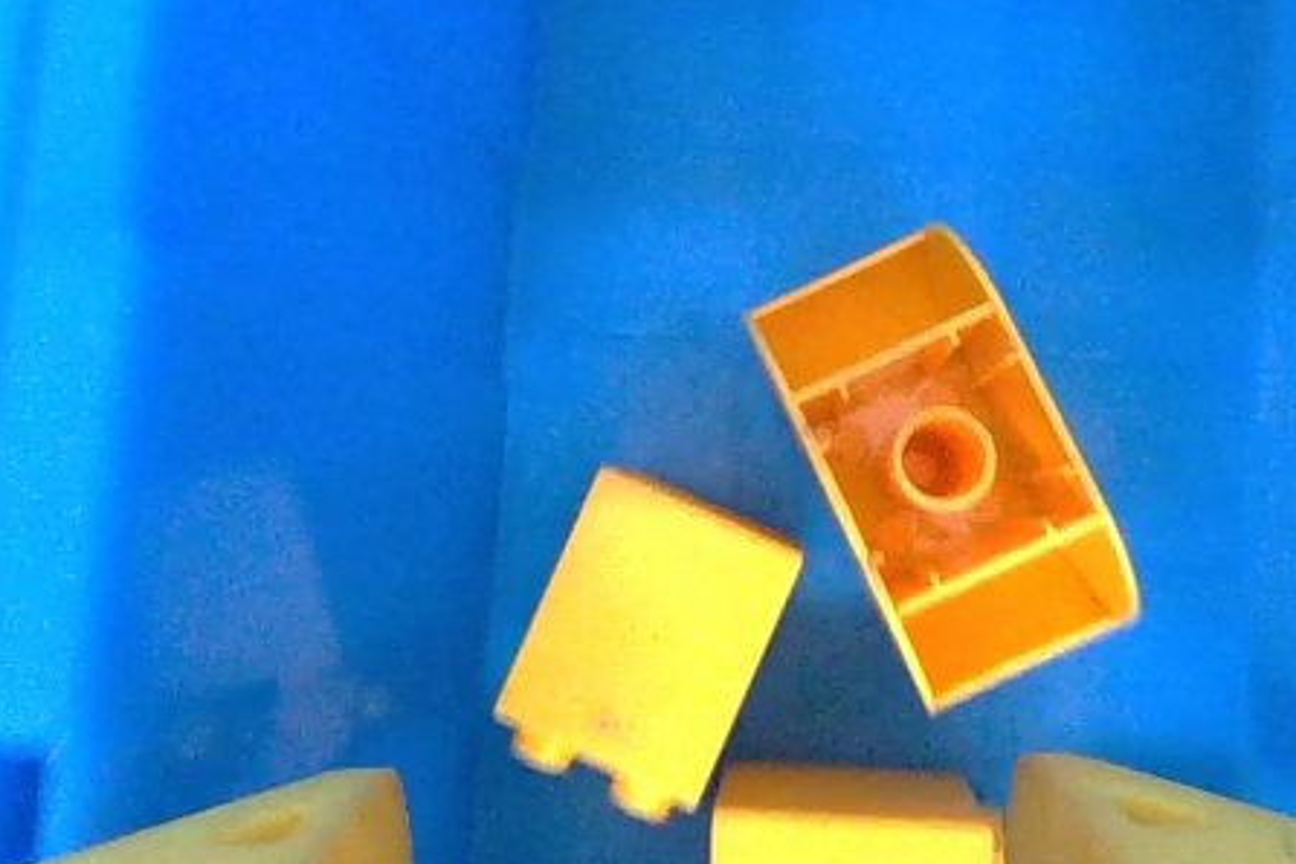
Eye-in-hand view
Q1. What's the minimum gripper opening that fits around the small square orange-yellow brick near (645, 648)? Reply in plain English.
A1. About 3.1cm, judging by the image.

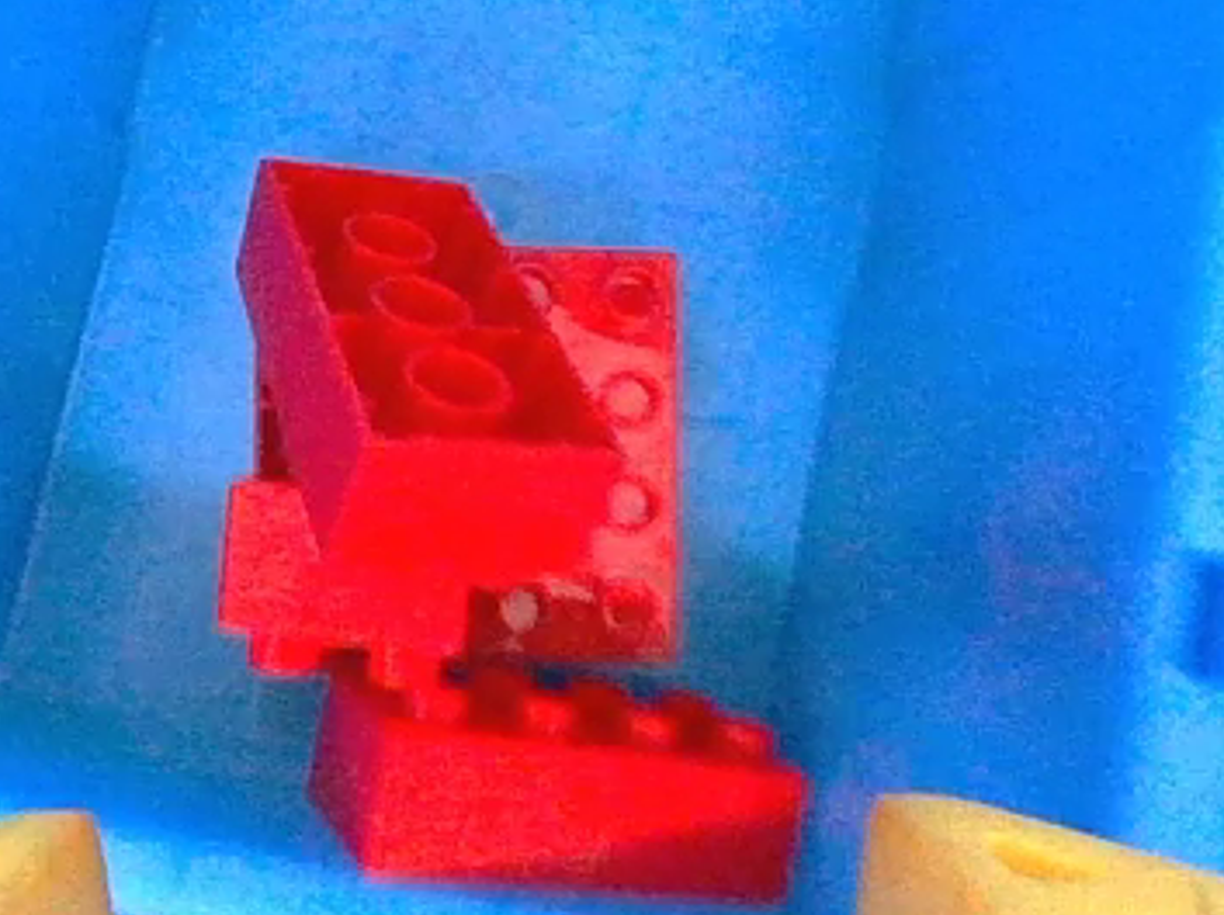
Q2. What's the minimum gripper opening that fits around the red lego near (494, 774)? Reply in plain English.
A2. About 2.5cm, judging by the image.

